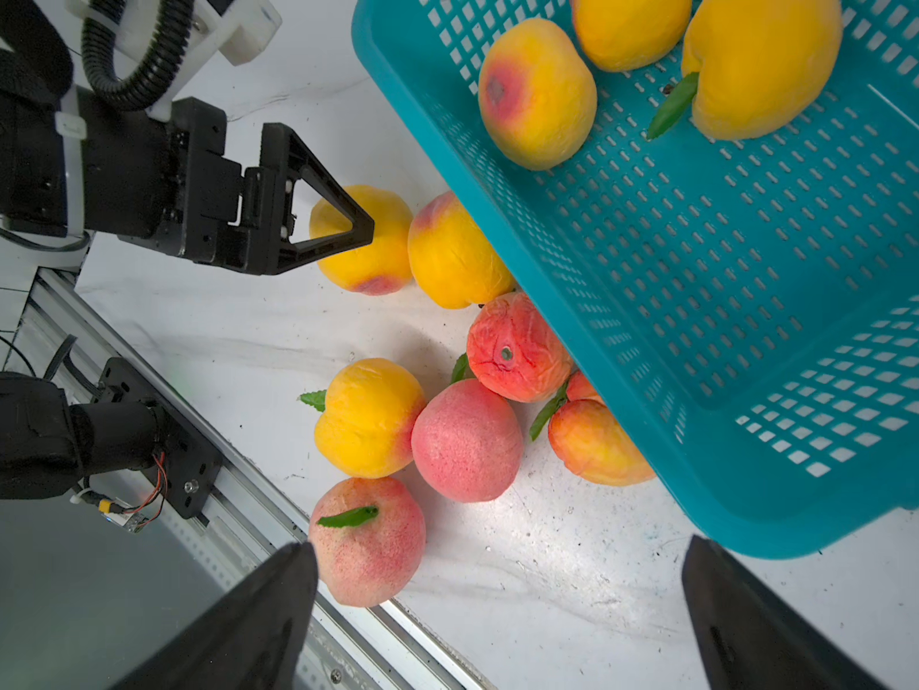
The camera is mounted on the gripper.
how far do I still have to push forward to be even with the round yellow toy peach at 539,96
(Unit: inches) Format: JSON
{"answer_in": 8.2}
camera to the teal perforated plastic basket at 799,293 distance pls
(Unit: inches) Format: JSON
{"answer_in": 9.4}
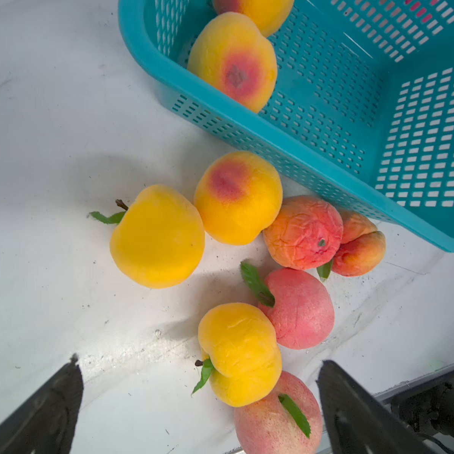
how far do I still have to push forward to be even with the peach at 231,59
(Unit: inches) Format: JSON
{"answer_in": 6.4}
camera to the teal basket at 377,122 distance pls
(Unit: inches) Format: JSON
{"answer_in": 13.1}
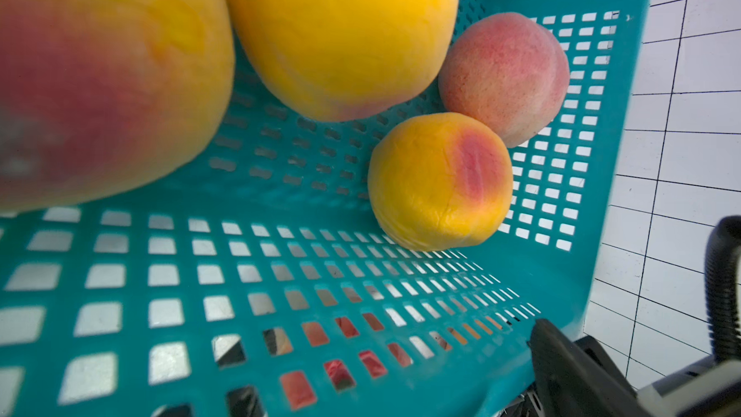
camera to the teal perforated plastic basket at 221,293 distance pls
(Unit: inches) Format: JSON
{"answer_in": 3.3}
